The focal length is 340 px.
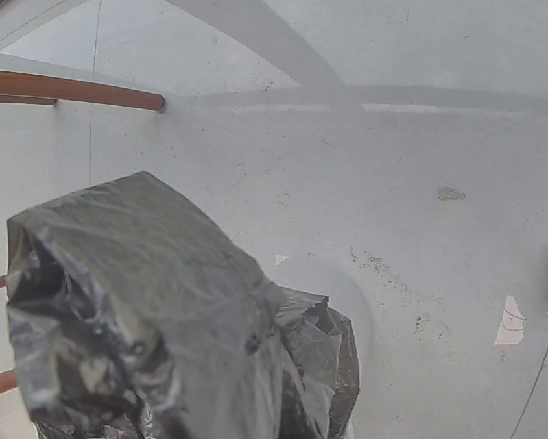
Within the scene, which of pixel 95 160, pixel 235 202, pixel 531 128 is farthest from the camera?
pixel 95 160

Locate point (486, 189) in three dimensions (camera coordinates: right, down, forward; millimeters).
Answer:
(238, -37, 345)

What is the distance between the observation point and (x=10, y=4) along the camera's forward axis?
0.72 metres

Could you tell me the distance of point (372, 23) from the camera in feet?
1.23

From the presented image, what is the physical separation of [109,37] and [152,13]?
0.11 metres

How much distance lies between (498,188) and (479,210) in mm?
32

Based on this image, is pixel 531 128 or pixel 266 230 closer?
pixel 531 128

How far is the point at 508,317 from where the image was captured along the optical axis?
0.35m

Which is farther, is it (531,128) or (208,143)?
(208,143)

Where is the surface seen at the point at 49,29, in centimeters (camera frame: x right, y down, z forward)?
(-51.0, -45.0, 63.7)

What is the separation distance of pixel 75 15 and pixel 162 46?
293 millimetres

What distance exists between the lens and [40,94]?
1.128 ft

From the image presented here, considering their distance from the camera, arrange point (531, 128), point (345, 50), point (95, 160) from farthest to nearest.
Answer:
1. point (95, 160)
2. point (345, 50)
3. point (531, 128)

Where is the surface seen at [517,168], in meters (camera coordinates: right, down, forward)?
(0.269, -0.060, 0.328)

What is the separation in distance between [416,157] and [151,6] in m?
0.49

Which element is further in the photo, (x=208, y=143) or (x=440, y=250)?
(x=208, y=143)

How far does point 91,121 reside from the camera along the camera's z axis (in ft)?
1.95

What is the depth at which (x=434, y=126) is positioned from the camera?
36.2cm

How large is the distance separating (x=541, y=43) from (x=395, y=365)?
16.80 inches

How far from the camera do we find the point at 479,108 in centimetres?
33.8

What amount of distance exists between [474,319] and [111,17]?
30.07 inches

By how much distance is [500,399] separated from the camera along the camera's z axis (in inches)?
13.94

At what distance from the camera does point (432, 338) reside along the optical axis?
38.8cm
